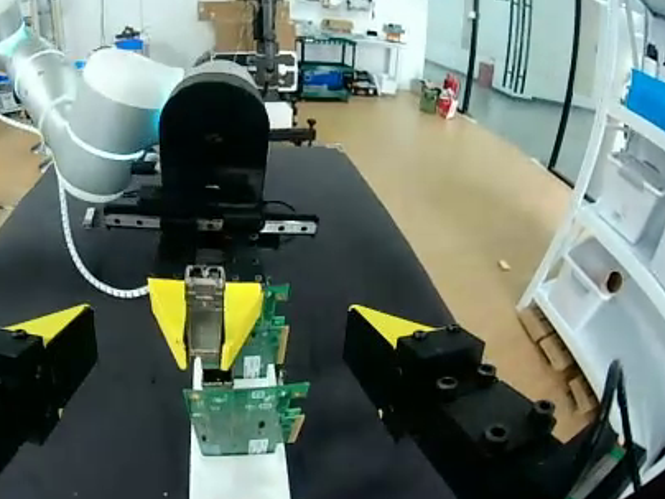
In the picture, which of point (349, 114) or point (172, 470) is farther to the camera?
point (349, 114)

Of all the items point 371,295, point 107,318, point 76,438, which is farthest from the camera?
point 371,295

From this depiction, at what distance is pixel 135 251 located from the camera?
0.432 meters

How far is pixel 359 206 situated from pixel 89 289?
436 mm

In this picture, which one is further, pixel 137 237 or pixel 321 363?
pixel 137 237

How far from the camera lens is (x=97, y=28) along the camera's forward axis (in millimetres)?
2682

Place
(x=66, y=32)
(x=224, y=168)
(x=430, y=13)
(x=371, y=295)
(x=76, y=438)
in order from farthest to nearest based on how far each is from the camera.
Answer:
(x=430, y=13)
(x=66, y=32)
(x=371, y=295)
(x=76, y=438)
(x=224, y=168)

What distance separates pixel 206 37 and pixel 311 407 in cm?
407.7

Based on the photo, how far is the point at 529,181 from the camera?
2.582 m

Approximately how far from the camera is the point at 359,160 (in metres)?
2.512

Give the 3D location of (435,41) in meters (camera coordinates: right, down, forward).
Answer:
(1.588, -2.660, 4.006)

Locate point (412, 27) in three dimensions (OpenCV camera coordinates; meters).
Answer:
(1.269, -2.836, 3.915)

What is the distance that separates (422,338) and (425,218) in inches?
78.66

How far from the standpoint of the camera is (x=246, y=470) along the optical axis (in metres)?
0.229

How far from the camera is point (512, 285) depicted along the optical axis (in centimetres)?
160.8

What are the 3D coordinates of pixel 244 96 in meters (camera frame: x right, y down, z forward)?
(-0.044, -0.081, 0.167)

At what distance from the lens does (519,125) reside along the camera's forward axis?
10.806 ft

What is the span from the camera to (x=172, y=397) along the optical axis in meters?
0.287

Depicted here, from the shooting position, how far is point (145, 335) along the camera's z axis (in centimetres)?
33.4

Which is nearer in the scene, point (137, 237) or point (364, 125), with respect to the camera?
point (137, 237)

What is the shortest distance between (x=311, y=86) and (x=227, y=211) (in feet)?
12.569

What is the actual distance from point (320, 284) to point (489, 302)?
1336mm

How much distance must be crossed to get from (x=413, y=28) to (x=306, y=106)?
2.070 m
